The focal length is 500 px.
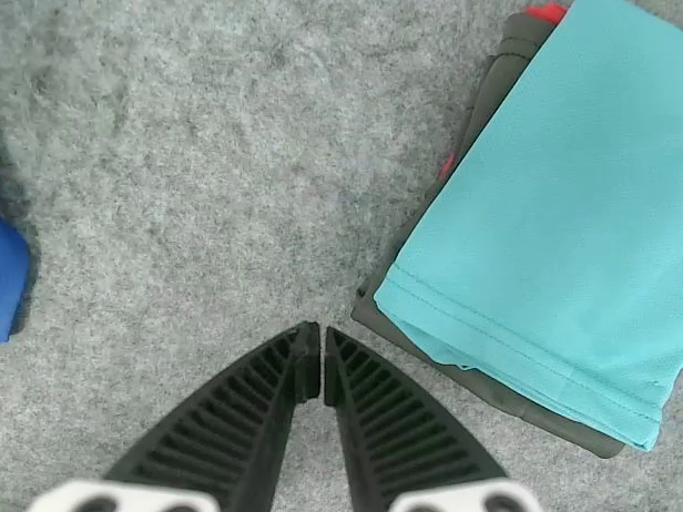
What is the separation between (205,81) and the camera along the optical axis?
9.41 inches

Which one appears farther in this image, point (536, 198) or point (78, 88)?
point (78, 88)

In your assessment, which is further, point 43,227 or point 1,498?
point 1,498

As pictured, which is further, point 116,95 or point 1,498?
point 1,498

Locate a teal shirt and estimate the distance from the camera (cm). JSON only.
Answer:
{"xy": [556, 234], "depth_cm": 21.2}

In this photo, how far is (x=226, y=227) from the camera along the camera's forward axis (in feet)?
0.834

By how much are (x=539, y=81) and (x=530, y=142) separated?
0.078ft

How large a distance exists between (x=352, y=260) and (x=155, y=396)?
0.417ft

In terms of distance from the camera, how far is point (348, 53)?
0.789ft

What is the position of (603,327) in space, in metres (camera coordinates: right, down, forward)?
(0.117, 0.032, 0.221)

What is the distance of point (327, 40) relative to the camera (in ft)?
0.783

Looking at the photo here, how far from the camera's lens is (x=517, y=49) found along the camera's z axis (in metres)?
0.208

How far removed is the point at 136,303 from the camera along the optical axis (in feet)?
0.850

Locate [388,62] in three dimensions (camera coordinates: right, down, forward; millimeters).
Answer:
(23, -94, 242)

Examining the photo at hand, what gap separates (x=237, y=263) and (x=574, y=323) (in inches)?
6.45

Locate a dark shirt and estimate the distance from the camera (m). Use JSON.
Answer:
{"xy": [489, 382], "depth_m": 0.250}

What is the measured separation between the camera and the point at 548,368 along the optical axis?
224 mm

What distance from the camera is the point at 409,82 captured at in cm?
24.5

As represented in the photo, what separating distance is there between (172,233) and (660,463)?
0.318 metres
